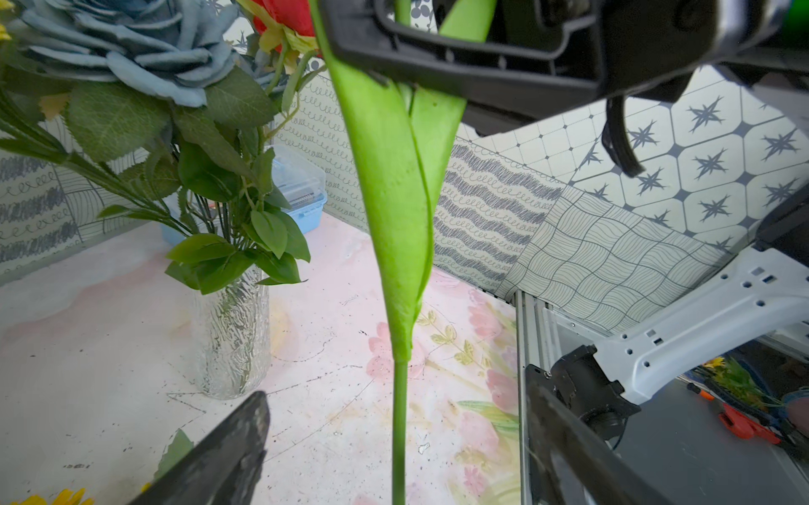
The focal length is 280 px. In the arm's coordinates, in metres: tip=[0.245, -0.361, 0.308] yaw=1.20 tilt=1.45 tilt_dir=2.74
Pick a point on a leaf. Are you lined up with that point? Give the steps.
Leaf: at (116, 118)
Where the gripper would land if lowered straight down: (399, 405)
Error right in the image ≈ -0.147 m
Error up in the image ≈ 0.094 m
Image right, in the arm's axes = (cos(yaw), sin(yaw)) = (cos(1.20), sin(1.20)) = (0.362, 0.932)
Image up, in the arm's axes = (-sin(yaw), cos(yaw)) = (-0.932, 0.362)
Move = error right * image right + error up * image up = -0.147 * (0.362, 0.932) + 0.094 * (-0.932, 0.362) = (-0.141, -0.103) m
New position = tip + move = (0.245, -0.361) + (-0.141, -0.103) = (0.104, -0.464) m
Length of the move = sqrt((-0.141)^2 + (-0.103)^2) = 0.175 m
Lined up (within 0.02 m)? 0.175 >= 0.02, so no
